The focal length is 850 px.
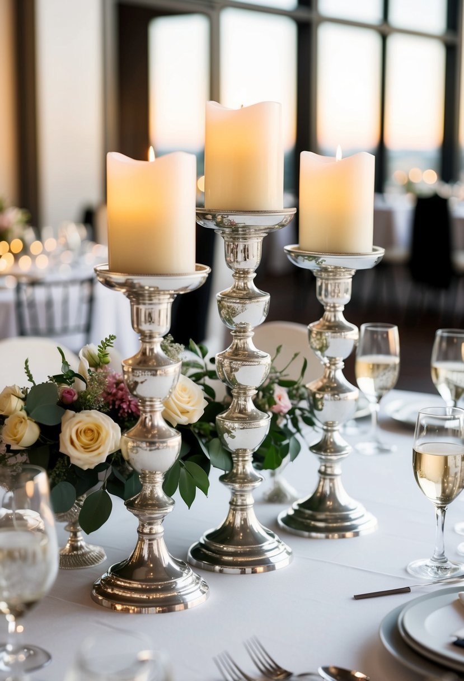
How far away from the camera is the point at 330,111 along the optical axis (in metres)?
9.94

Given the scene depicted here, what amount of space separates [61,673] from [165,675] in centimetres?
28

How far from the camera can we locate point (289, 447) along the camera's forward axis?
3.97ft

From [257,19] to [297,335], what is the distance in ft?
24.8

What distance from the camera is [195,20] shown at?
8.14m

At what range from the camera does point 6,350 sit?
6.10 ft

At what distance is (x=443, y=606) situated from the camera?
0.89 meters

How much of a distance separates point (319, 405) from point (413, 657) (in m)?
0.46

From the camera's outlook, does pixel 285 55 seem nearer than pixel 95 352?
No

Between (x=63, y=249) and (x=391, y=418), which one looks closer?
(x=391, y=418)

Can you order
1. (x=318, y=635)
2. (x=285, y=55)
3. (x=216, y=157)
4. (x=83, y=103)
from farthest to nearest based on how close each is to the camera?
(x=285, y=55), (x=83, y=103), (x=216, y=157), (x=318, y=635)

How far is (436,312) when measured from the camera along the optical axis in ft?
25.1

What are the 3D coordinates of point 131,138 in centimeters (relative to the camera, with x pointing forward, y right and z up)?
(791, -94, 188)

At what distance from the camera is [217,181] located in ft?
3.47

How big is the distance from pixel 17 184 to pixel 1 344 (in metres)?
5.13

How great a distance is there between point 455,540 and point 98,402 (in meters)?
0.52

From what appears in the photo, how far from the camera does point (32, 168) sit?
662cm

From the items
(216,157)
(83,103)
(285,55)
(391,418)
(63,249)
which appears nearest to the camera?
(216,157)

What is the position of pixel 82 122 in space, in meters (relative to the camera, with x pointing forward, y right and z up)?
(6.94, -1.22, 1.77)

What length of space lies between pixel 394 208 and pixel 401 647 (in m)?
6.93

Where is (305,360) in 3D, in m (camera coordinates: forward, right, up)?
(1.23, 0.11, -0.03)

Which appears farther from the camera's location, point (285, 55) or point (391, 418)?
point (285, 55)

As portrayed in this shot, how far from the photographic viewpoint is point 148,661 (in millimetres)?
562
